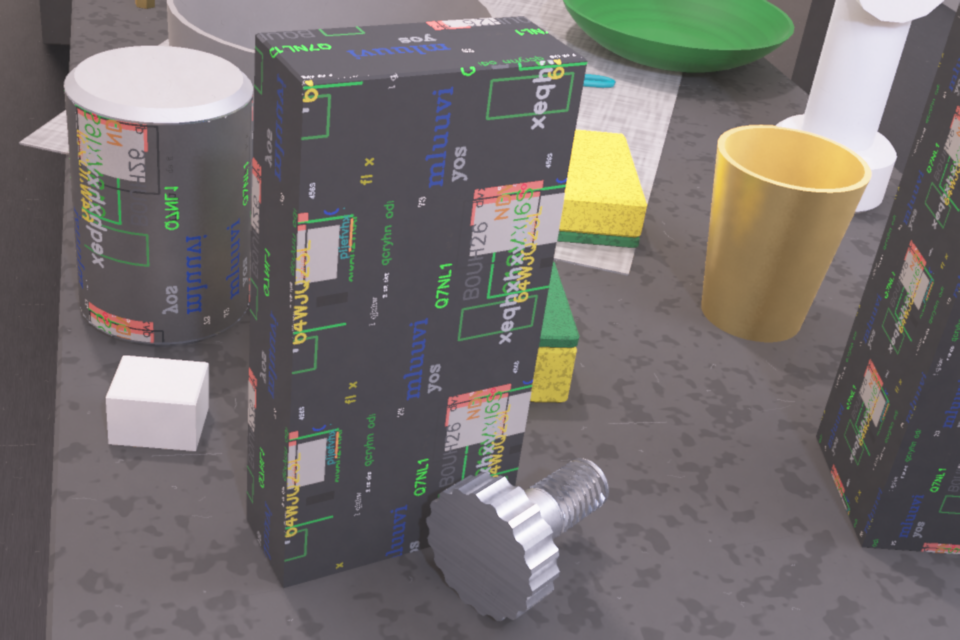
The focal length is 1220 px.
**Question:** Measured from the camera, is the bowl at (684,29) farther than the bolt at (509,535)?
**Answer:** Yes.

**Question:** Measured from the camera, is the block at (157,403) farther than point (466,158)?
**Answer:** Yes.

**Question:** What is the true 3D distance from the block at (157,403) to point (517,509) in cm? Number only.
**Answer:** 14.9

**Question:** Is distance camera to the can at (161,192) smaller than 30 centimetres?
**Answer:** No.

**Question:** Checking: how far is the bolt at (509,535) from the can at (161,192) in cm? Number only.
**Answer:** 20.2

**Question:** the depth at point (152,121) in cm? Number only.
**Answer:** 46.6

